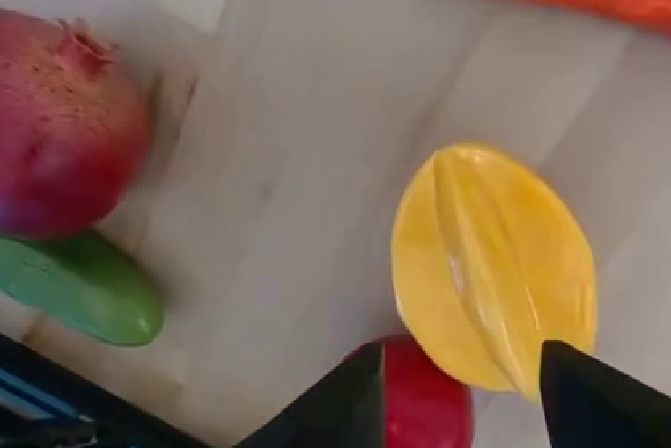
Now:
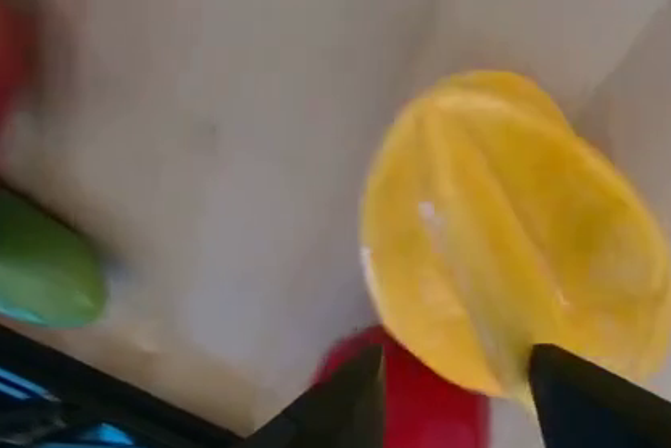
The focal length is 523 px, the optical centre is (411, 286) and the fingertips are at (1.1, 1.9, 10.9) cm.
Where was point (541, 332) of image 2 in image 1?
[522, 334]
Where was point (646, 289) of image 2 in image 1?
[585, 300]
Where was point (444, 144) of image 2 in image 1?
[457, 180]
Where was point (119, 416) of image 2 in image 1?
[143, 440]
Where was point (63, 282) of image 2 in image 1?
[131, 307]
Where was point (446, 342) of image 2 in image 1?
[449, 341]
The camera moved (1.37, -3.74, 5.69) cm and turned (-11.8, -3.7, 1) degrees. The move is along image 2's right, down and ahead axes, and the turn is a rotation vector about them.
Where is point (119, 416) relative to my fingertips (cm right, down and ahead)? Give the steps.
Same point in image 1: (143, 440)
Lens distortion: small
Without the rotation = (143, 440) rotated by (11.8, 3.7, -1) degrees = (195, 329)
Disparity in y = 329 - 416 = -87 px
Pixels from centre = 329 - 286 = 43 px
Depth = (focal length * move down - pixels from centre * move ahead) / disparity = (523 * (-3.74) - 43 * 5.69) / (-87) = (-1956.02 - 244.67) / (-87) = -2200.69 / (-87) = 25.3 cm
Right of the camera: about -14.3 cm
Down from the camera: about 6.3 cm
From the fingertips = (right, down, depth) - fingertips = (-14.3, 6.3, 25.3) - (1.1, 1.9, 10.9) = (-15.4, 4.4, 14.4) cm
Would closing now pinch that exact spot? no
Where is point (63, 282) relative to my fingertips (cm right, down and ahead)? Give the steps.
Same point in image 1: (131, 307)
Lens distortion: small
Without the rotation = (131, 307) rotated by (11.8, 3.7, -1) degrees = (170, 204)
Disparity in x = 170 - 63 = 107 px
Pixels from centre = 170 - 411 = -241 px
Depth = (focal length * move right - pixels from centre * move ahead) / disparity = (523 * 1.37 - (-241) * 5.69) / 107 = (716.51 - (-1371.29)) / 107 = 2087.8 / 107 = 19.5 cm
Right of the camera = (x - centre x) * depth / focal length = (63 - 411) * 19.5 / 523 = -13.0 cm
Down from the camera = (y - centre y) * depth / focal length = (282 - 286) * 19.5 / 523 = -0.1 cm
From the fingertips = (right, down, depth) - fingertips = (-13.0, -0.1, 19.5) - (1.1, 1.9, 10.9) = (-14.1, -2.0, 8.6) cm
Would closing now pinch that exact spot? no
